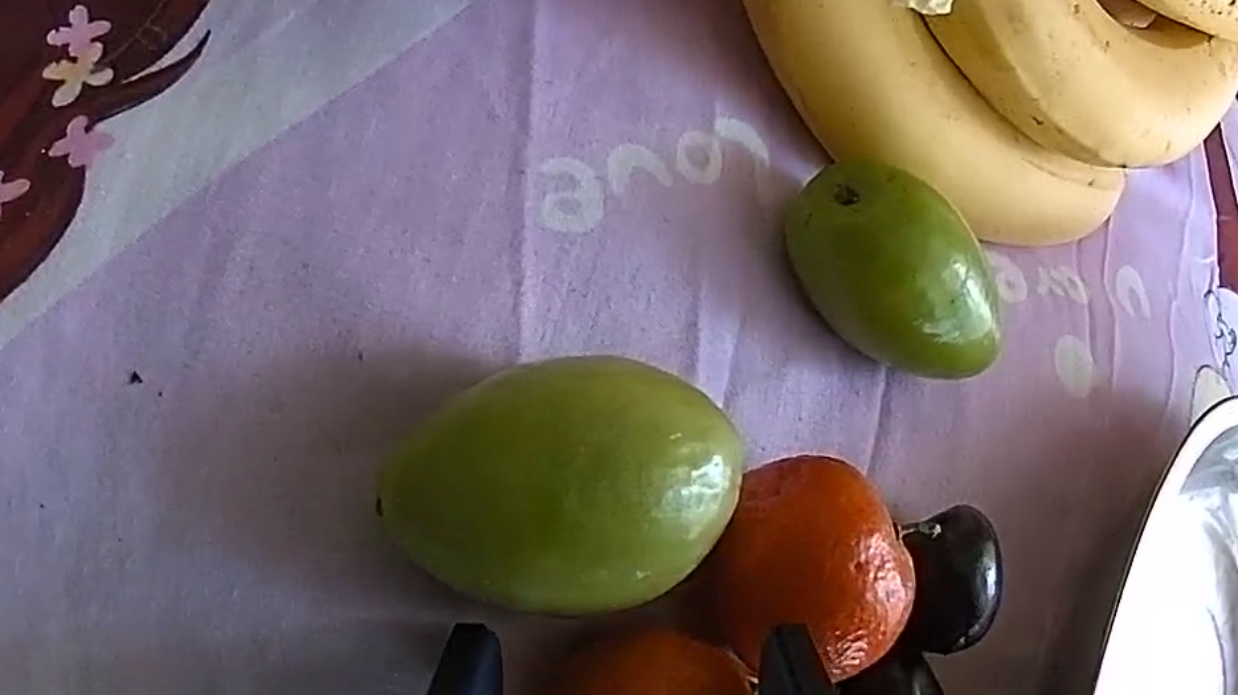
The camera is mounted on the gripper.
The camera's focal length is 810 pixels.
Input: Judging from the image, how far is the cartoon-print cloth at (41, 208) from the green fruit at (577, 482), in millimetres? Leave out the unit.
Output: 99
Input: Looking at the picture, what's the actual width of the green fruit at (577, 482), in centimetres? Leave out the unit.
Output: 3.6
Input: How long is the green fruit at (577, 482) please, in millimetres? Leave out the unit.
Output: 53
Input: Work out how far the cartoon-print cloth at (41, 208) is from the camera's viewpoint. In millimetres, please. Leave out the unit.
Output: 104
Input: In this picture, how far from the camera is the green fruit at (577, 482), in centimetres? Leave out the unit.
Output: 10.9
